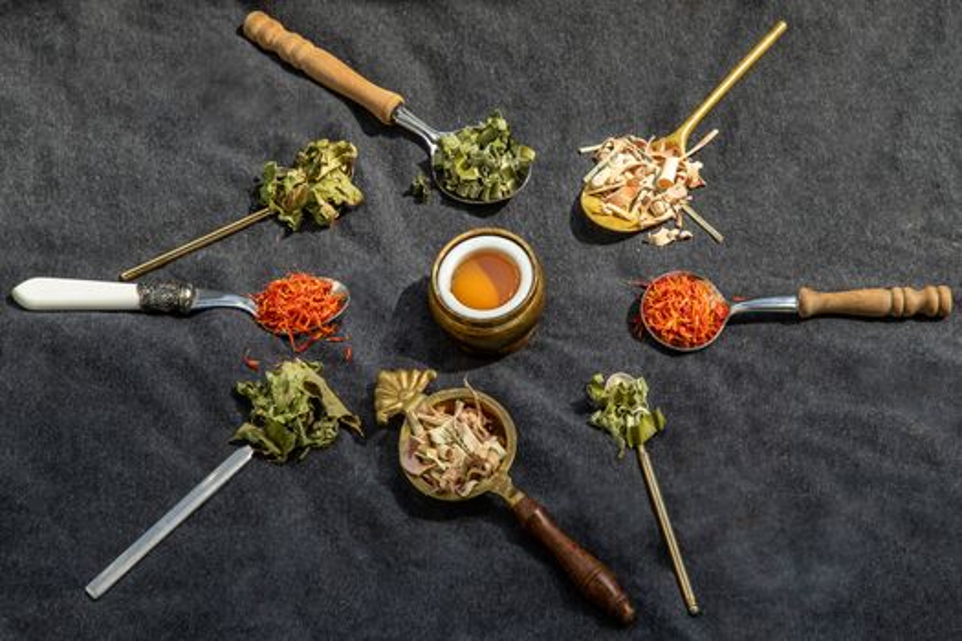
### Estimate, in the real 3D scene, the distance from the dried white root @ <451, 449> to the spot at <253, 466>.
4.1 in.

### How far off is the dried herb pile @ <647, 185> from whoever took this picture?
31.3 in.

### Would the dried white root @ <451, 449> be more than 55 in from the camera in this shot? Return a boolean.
False

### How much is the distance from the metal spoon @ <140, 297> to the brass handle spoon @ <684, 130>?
12.1 in.

